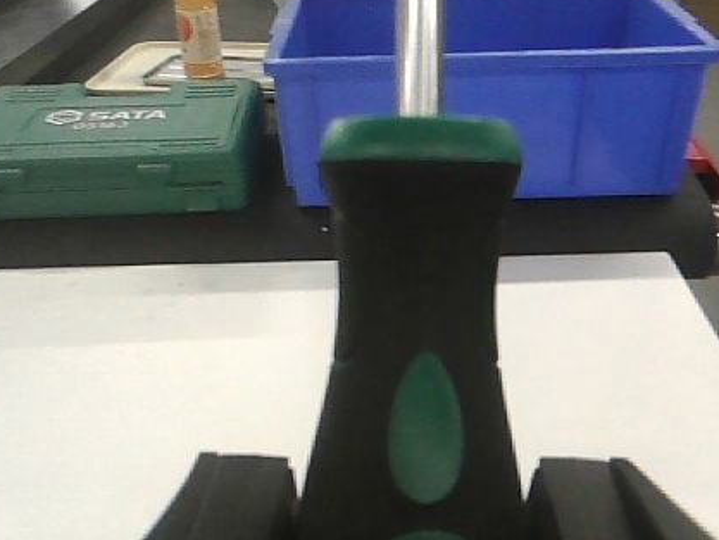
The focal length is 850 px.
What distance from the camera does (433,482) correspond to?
0.094 metres

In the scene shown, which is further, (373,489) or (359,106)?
(359,106)

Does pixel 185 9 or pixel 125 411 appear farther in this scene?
pixel 185 9

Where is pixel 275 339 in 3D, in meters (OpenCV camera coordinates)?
(-0.081, 0.067, 0.823)

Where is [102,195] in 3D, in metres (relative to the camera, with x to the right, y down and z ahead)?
(-0.282, -0.081, 0.970)

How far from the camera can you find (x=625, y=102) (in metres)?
0.901

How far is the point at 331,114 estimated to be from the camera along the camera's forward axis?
91.4cm

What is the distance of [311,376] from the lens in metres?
0.765

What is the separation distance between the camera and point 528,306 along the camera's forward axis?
84.9 cm

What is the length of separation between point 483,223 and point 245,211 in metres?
0.900

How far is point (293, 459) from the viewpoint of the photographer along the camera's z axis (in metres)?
0.662

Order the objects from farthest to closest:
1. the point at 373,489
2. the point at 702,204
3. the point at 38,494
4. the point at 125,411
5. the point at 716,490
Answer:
the point at 702,204 > the point at 125,411 > the point at 38,494 > the point at 716,490 > the point at 373,489

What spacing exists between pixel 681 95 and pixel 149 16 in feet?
3.987

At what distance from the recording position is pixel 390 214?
9.7 centimetres

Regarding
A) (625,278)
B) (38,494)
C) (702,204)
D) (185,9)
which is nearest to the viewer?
(38,494)

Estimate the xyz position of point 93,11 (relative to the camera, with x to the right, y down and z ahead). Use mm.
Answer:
(-463, -453, 1553)

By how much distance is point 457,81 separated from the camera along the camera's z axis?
2.926ft

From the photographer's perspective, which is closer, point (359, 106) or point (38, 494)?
point (38, 494)

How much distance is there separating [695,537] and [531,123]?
2.828 feet

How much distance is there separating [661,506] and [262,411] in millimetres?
651

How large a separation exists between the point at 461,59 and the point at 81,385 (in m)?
0.481

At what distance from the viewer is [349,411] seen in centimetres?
9.7

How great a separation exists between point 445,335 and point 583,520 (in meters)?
0.026
